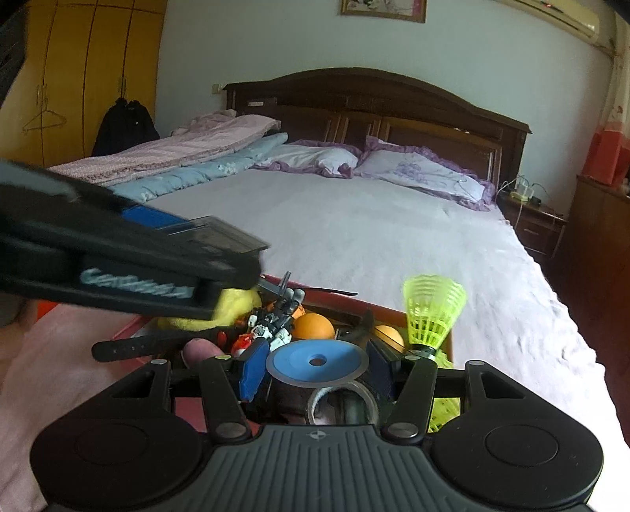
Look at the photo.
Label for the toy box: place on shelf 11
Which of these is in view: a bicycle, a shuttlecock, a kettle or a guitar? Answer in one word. Shuttlecock
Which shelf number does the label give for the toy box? Shelf 11
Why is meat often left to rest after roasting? Resting lets the juices settle back into the meat so it stays moist when cut.
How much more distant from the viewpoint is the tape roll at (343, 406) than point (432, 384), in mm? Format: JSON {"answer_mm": 99}
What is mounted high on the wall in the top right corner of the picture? It is a white air conditioner.
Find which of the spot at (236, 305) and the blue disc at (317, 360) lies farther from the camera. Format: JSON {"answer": "spot at (236, 305)"}
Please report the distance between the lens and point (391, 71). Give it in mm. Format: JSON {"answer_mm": 1448}
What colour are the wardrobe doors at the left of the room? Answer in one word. Yellow
